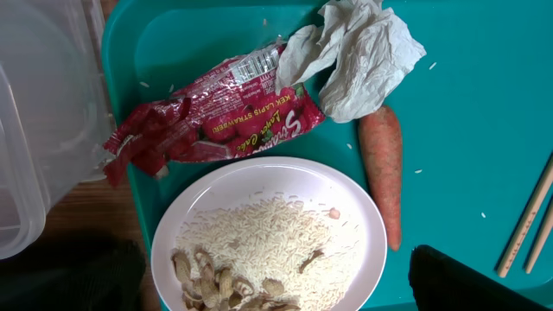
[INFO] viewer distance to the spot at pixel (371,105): 6.5 inches
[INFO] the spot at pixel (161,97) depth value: 7.5 inches
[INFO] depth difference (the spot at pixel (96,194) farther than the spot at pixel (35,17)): 1.8 inches
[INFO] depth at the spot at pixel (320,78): 7.5 inches
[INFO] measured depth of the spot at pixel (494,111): 8.7 inches
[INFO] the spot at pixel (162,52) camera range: 7.2 inches
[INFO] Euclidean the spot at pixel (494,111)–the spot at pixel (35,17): 12.8 inches
